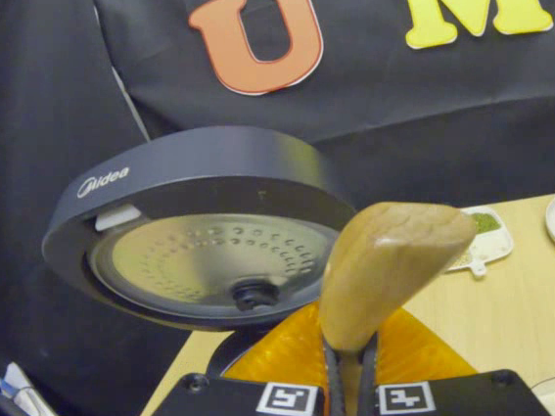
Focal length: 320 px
**Question:** Q: distance between the spot at pixel (156, 262) and the wooden spoon near (389, 266)?
**Answer:** 16.2 centimetres.

**Question:** Could you estimate how far the spot at pixel (314, 100) is from the camera?
**Answer:** 65.2 centimetres.

**Question:** For my depth test, please say which of the spot at pixel (517, 236) and the wooden spoon near (389, 266) is the farther object.
**Answer:** The spot at pixel (517, 236).

**Question:** Which is at a greater distance from the camera, the spot at pixel (374, 370) or the spot at pixel (156, 262)?
**Answer:** The spot at pixel (156, 262).

**Question:** Guess how far the spot at pixel (74, 112) is from the lens.
**Answer:** 60.6 centimetres.

**Question:** Give me the depth of the spot at pixel (482, 208).
**Answer:** 53.1 centimetres.

**Question:** Estimate how far from the lens the spot at pixel (195, 10) is.
**Answer:** 58.8 centimetres.

